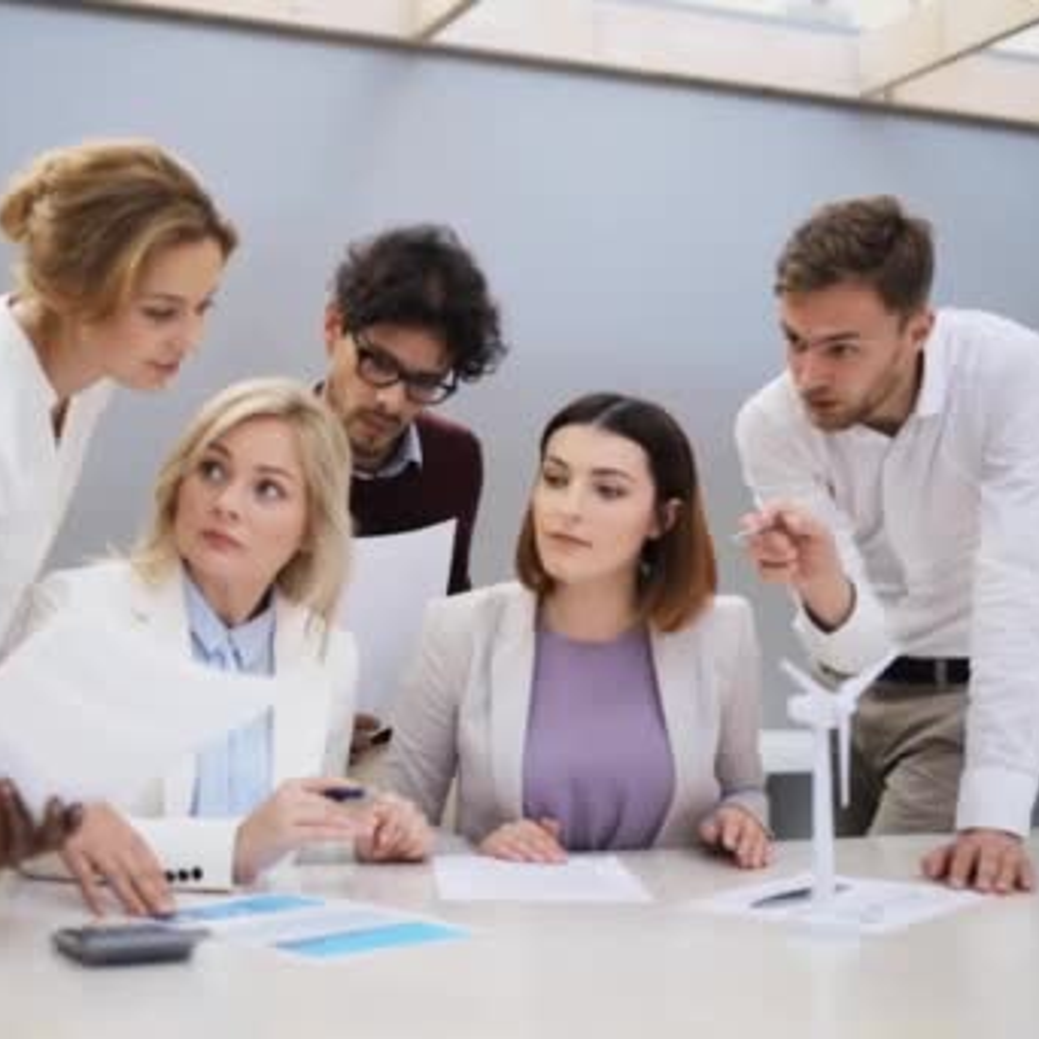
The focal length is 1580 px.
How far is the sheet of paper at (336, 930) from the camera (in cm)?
156.1
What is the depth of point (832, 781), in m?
1.728
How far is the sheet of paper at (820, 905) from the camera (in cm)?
175.4
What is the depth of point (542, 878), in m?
1.862
